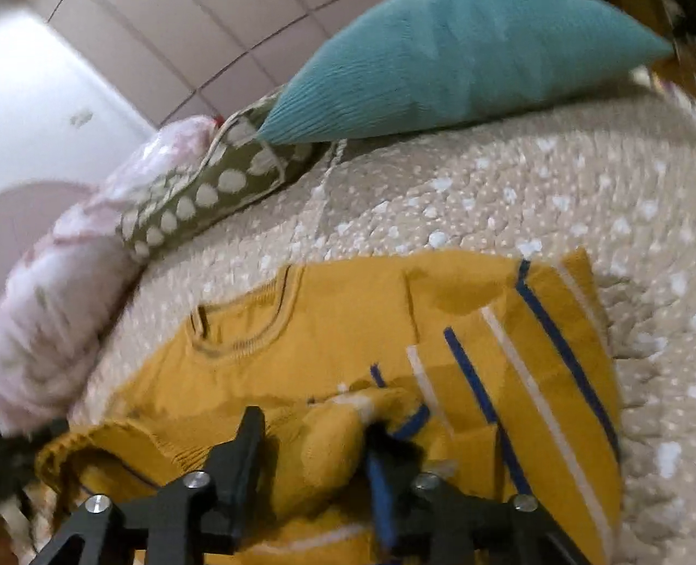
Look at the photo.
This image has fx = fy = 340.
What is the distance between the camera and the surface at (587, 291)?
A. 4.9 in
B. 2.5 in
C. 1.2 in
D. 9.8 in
A. 4.9 in
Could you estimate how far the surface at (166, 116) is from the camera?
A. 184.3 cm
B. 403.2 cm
A. 184.3 cm
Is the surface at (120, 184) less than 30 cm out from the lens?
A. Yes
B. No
B. No
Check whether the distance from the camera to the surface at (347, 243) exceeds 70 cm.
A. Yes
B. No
B. No
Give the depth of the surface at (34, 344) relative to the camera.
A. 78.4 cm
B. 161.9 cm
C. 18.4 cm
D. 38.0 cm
D. 38.0 cm
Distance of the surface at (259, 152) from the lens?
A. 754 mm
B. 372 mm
B. 372 mm
